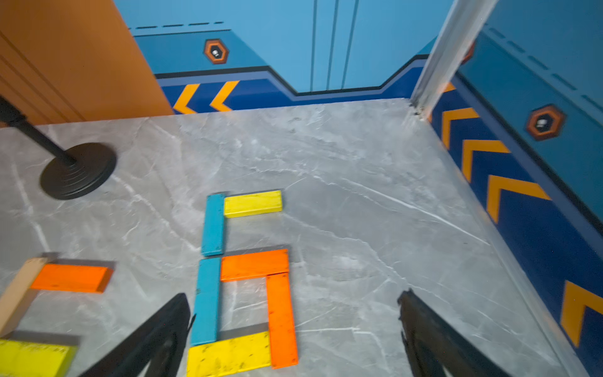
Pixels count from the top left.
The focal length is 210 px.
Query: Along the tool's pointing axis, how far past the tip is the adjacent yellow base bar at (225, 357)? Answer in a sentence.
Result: For the fingertips to be even with the adjacent yellow base bar at (225, 357), the arm must advance 65 millimetres.
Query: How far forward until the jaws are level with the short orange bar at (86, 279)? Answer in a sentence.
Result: The axial distance from the jaws to the short orange bar at (86, 279) is 133 millimetres.
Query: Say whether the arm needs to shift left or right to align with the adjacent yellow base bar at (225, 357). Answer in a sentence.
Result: To line up with the adjacent yellow base bar at (225, 357), the gripper must shift left.
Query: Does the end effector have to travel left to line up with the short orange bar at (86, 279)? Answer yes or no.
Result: Yes
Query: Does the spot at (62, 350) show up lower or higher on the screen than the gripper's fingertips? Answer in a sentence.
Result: The spot at (62, 350) is lower in the image.
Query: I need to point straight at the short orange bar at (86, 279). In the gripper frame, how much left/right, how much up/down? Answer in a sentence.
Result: The alignment correction needed for the short orange bar at (86, 279) in the end effector's frame is 277 millimetres left and 142 millimetres down.
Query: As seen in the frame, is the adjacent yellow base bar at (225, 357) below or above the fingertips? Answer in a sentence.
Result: The adjacent yellow base bar at (225, 357) appears below the fingertips in the frame.
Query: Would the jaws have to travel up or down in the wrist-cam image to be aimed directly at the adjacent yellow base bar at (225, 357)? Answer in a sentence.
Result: For the jaws to point directly at the adjacent yellow base bar at (225, 357), the camera frame direction is down.
